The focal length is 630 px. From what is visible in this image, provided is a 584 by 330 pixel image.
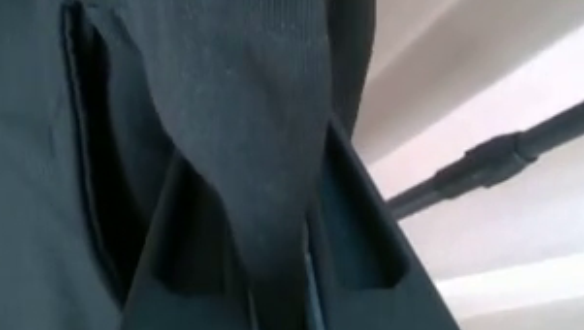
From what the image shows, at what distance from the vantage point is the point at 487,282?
1.048 m

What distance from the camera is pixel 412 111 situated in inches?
35.77

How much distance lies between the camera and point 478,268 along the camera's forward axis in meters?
1.039

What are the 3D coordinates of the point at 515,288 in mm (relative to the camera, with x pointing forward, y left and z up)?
(1008, -331, -184)

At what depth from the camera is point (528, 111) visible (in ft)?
2.566

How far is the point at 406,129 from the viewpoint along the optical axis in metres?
0.924

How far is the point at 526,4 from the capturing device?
2.331 feet

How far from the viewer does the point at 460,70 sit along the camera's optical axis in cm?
81.1

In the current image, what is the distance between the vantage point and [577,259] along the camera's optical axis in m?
0.876

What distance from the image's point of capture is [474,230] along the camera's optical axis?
1007 millimetres

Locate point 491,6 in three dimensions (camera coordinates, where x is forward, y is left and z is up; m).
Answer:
(0.763, -0.233, 0.189)
